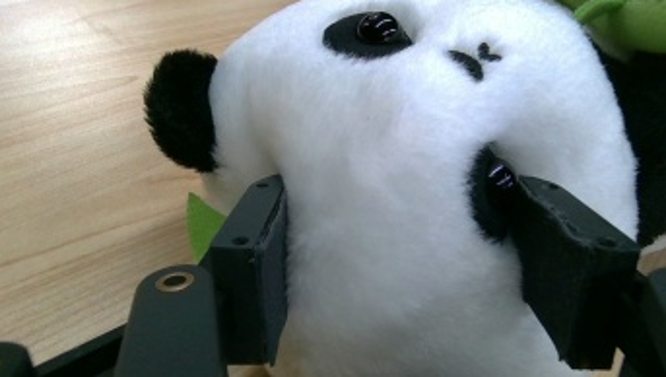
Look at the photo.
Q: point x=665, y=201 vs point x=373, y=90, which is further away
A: point x=665, y=201
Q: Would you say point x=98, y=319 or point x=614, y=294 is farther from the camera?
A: point x=98, y=319
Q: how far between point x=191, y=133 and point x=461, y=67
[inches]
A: 2.5
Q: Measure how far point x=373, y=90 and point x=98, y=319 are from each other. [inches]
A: 4.5
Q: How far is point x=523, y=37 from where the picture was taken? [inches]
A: 3.7
